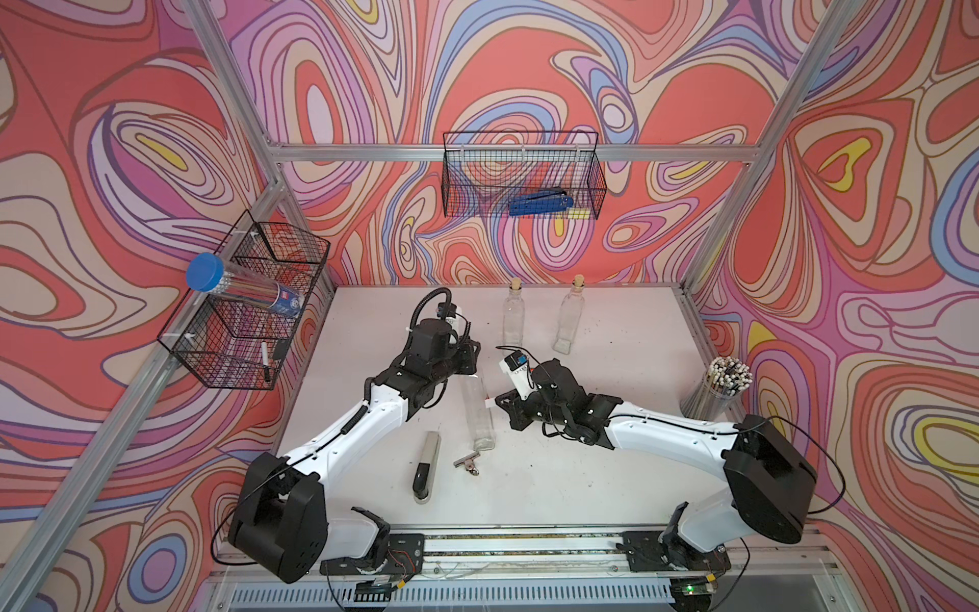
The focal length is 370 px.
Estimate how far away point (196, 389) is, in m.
0.709
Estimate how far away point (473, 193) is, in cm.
103.0
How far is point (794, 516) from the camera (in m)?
0.431
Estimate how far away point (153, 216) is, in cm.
61.8
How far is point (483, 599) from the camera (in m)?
0.709
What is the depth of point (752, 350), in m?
0.965
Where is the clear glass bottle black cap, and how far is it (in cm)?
(471, 393), 83.0 cm
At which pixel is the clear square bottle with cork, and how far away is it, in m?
(571, 314), 0.939 m
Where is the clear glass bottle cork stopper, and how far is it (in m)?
(513, 300), 0.902 m
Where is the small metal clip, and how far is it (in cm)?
(468, 461), 85.8 cm
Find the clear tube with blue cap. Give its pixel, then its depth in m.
(207, 272), 0.633 m
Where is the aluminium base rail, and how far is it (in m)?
(571, 551), 0.764 m
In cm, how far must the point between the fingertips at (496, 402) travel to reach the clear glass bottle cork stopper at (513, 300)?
24.6
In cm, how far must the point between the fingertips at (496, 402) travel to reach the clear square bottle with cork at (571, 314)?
29.4
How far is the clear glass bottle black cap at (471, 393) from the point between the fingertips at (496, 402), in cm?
5.9
